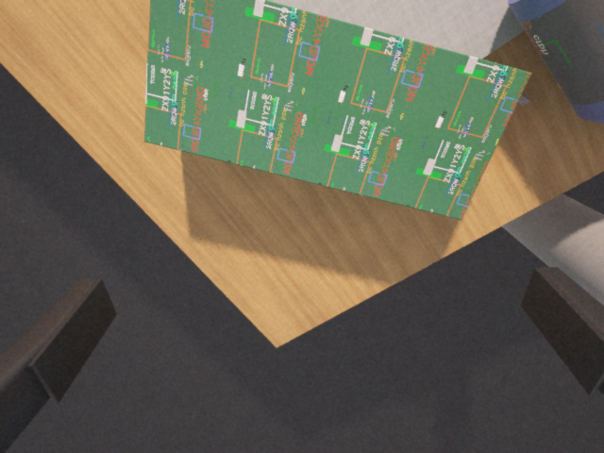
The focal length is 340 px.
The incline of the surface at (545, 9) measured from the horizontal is 59°.
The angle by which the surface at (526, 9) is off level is 79°.
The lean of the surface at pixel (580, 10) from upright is 55°.
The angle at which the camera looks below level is 65°.
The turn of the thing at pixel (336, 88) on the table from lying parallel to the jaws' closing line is 16°.
